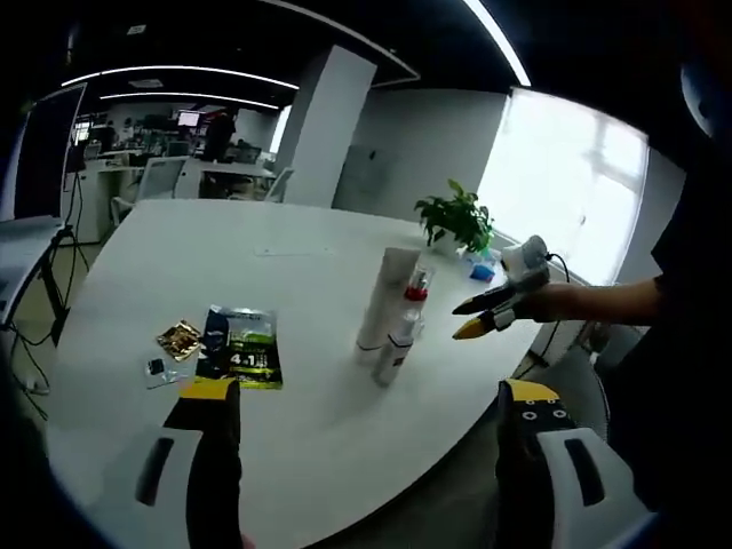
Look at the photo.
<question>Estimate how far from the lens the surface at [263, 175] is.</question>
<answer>~7.1 ft</answer>
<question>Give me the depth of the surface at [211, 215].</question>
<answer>~2.3 ft</answer>
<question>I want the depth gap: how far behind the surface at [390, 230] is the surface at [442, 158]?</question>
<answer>~4.8 ft</answer>
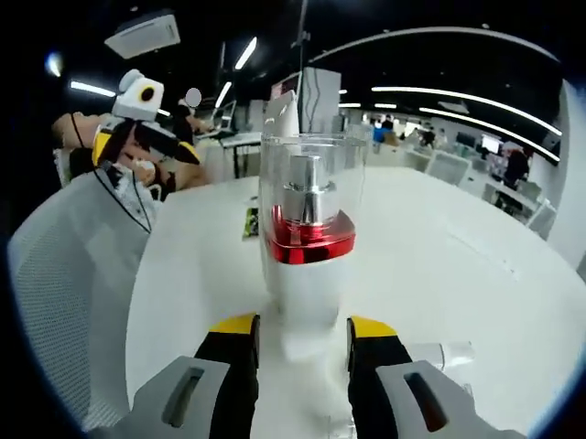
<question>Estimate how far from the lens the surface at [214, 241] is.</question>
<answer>~1.0 ft</answer>
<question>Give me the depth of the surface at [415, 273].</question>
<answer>~0.8 ft</answer>
